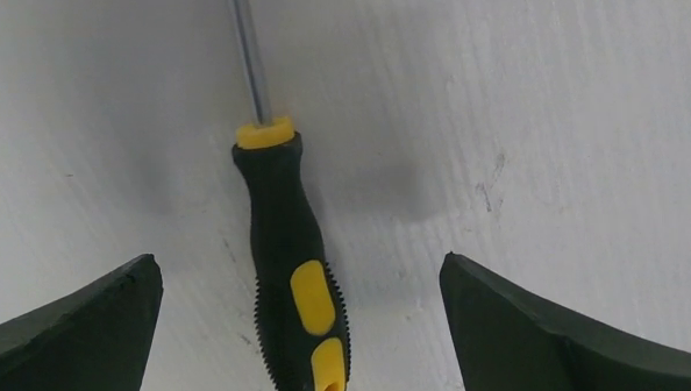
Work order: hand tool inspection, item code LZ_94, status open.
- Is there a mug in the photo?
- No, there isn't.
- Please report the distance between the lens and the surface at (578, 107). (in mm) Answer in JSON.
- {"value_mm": 159}
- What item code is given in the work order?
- The item code is LZ_94.
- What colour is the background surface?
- The surface is a pale greyish white.
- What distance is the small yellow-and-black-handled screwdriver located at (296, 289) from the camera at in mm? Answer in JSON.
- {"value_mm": 152}
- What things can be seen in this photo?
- A screwdriver with a black and yellow handle and two dark gripper fingers are seen over a pale surface.
